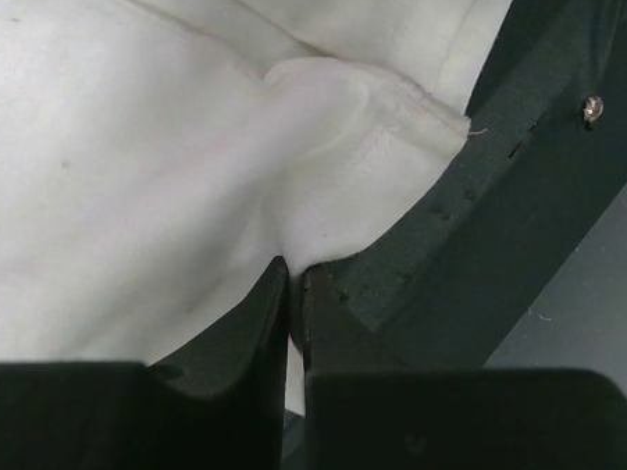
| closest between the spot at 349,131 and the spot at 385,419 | the spot at 385,419 |
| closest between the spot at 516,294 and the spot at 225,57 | the spot at 225,57 |
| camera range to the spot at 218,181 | 5.5 in |
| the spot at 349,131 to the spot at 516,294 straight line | 4.7 in |
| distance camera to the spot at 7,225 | 5.5 in |
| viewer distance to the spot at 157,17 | 5.1 in |
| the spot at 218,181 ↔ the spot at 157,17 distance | 1.7 in |
